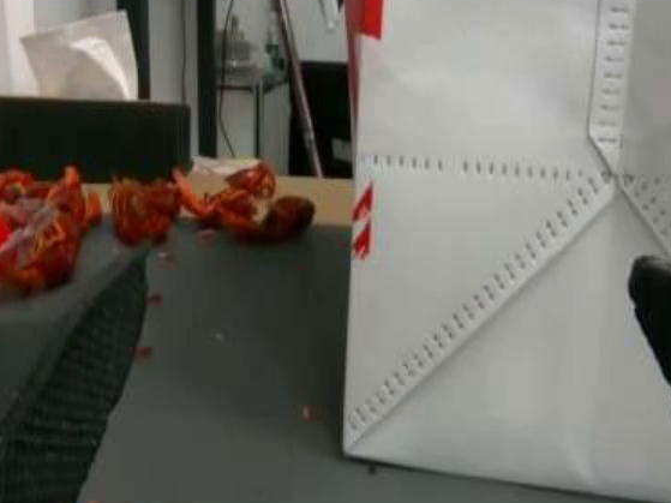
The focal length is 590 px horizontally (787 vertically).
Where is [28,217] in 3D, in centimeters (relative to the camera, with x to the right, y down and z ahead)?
(-25.0, -2.1, 46.8)

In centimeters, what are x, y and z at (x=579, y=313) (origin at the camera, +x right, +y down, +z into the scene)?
(9.6, 1.8, 22.6)

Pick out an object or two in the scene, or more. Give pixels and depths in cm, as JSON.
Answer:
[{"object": "takeout bag", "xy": [504, 171], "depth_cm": 22.1}]

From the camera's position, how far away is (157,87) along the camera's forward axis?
1086 millimetres

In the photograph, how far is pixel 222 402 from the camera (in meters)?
0.297

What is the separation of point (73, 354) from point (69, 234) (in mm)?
403

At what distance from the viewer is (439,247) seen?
0.750 feet

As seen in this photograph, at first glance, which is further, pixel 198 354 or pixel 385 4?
pixel 198 354

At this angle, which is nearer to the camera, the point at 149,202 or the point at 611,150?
the point at 611,150

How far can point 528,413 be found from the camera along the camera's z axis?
0.235 m

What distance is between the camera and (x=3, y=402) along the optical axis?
0.079 meters

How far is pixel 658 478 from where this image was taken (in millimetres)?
231

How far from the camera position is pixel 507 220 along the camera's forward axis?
0.735 feet

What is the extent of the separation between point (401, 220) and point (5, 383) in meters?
0.166

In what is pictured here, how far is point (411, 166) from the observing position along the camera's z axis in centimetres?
22.5

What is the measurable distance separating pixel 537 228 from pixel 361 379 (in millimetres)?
85

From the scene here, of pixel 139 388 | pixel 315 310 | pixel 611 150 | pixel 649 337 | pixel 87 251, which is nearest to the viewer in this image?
pixel 649 337

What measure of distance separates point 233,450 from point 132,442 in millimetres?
46
